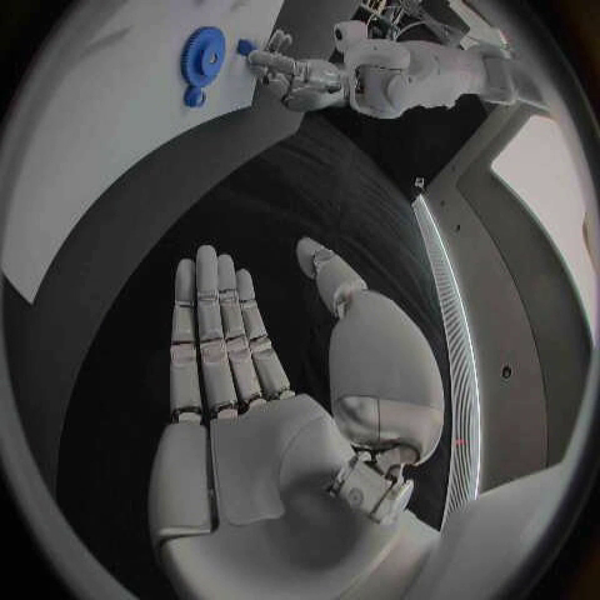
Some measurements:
Please report the distance between the lens and the spot at pixel x=409, y=169. Reply in plain English. 213.7 cm or so.
Can you tell if the spot at pixel x=195, y=138 is closer to the camera than the spot at pixel x=198, y=185? True or false? true
Kindly provide the distance between the spot at pixel x=224, y=126 and the spot at pixel x=166, y=159. Reply in plain English. Best guess: 13.1 cm.
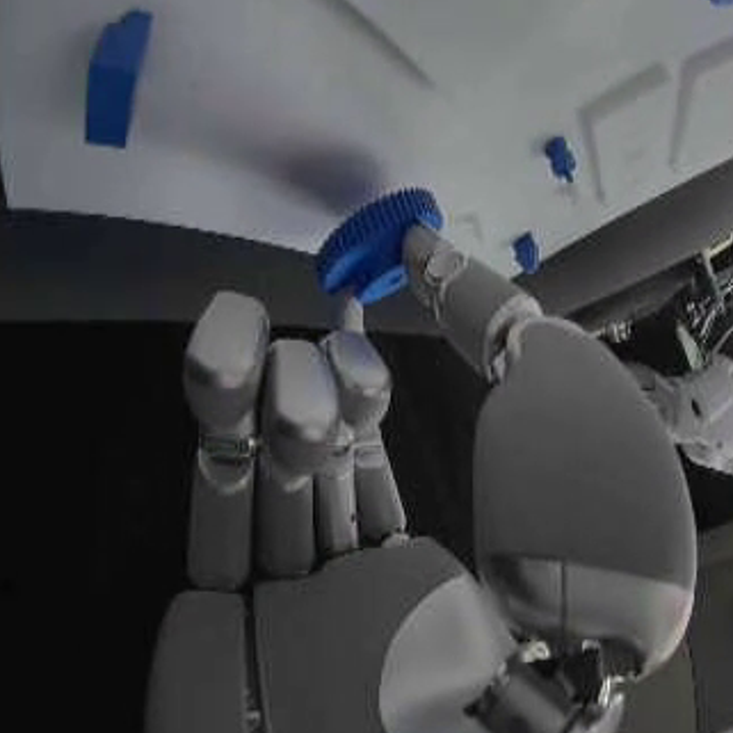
Please report the distance between the lens and the board at x=279, y=94. Reply in plain English. 9.3 cm or so.
Kindly provide the distance between the spot at pixel x=304, y=53 and the board at x=279, y=94. Reply in plain English. Best guess: 1.6 cm.
